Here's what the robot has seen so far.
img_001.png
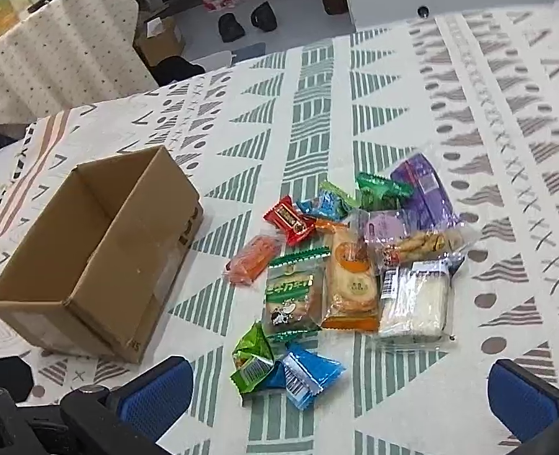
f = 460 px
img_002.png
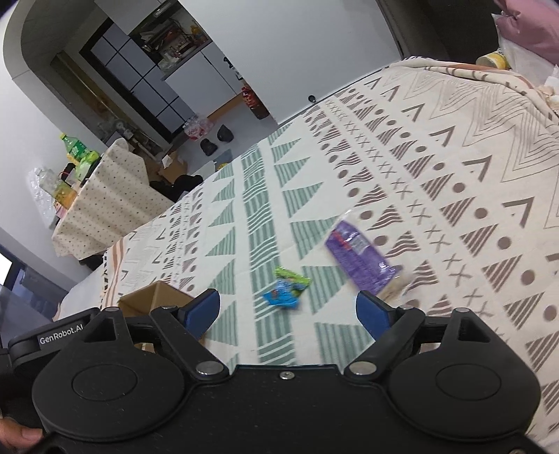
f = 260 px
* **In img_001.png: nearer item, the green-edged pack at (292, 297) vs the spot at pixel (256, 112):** the green-edged pack at (292, 297)
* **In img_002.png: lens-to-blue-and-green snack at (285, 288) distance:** 12 in
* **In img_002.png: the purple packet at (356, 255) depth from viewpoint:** 11 in
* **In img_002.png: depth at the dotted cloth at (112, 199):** 33 in
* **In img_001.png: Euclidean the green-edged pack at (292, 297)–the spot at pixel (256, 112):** 14 in
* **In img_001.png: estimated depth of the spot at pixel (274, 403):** 13 in
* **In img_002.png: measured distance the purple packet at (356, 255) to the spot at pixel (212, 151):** 79 in
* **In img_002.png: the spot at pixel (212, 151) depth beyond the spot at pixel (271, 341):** 68 in
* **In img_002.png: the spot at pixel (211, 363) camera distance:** 2 in
